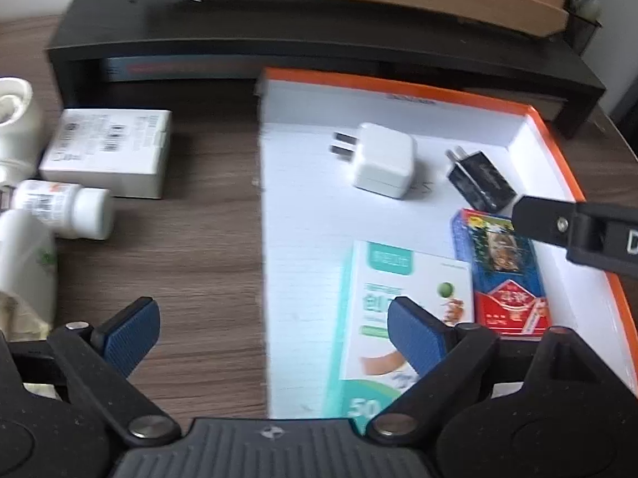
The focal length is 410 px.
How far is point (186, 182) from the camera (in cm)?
26.4
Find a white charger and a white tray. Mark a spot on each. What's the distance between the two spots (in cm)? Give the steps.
White charger: at (380, 153), depth ≈ 25.7 cm
White tray: at (315, 213), depth ≈ 25.7 cm
Difference in the image plane ≈ 5.7 cm
Depth difference = 25.7 - 25.7 = 0.0 cm
Distance = sqrt(difference in the image plane^2 + depth difference^2) = sqrt(5.7^2 + 0.0^2) = 5.7 cm
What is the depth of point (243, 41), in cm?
24.2
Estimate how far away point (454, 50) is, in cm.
27.3
